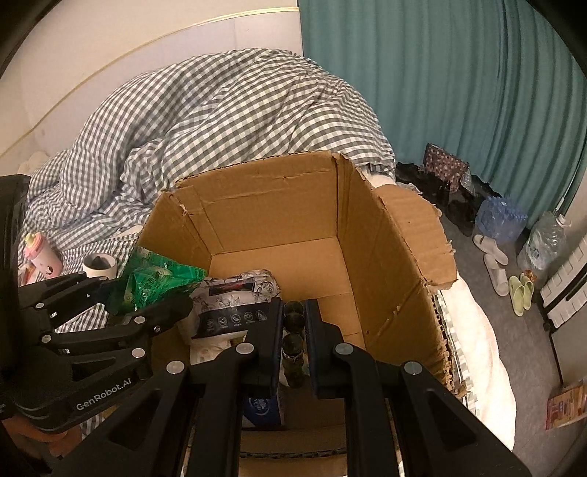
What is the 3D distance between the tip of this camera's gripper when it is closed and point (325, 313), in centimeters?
16.0

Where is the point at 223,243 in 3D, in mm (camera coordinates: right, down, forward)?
(-110, -5, 347)

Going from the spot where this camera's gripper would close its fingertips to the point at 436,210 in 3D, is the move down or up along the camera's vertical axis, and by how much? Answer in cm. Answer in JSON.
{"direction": "up", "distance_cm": 6.6}

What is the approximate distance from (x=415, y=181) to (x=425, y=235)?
60.78 inches

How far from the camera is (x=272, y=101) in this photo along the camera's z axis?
35.0cm

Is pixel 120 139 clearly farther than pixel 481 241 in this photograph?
No

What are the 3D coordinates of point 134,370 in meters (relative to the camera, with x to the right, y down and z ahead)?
(-0.070, 0.055, 0.070)

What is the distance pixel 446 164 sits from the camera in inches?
52.06

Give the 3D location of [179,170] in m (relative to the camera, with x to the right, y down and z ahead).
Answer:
(-0.203, -0.136, 0.352)

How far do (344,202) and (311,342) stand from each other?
226mm

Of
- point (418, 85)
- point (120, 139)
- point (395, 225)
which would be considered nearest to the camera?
point (395, 225)

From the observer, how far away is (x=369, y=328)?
22.4cm

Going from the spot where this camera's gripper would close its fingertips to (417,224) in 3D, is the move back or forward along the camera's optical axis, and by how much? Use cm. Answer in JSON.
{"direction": "forward", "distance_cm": 2.5}

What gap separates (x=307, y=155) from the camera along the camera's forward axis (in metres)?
0.254

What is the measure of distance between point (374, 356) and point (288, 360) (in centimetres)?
13.5

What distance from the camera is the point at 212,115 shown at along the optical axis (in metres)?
0.344

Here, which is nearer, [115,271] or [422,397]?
[422,397]

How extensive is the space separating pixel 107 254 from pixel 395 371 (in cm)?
53.7

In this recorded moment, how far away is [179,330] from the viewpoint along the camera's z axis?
0.718ft

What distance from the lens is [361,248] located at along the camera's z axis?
0.241m

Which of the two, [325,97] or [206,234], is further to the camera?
[325,97]

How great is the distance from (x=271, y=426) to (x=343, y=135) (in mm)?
446

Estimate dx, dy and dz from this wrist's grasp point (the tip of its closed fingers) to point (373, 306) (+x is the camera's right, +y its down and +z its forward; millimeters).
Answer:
(80, 25, 84)

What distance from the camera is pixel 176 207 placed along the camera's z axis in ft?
0.903

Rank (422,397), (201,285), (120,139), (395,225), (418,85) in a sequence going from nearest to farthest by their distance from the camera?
1. (422,397)
2. (395,225)
3. (201,285)
4. (120,139)
5. (418,85)

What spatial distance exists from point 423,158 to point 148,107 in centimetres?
180.2

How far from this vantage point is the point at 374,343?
0.210 metres
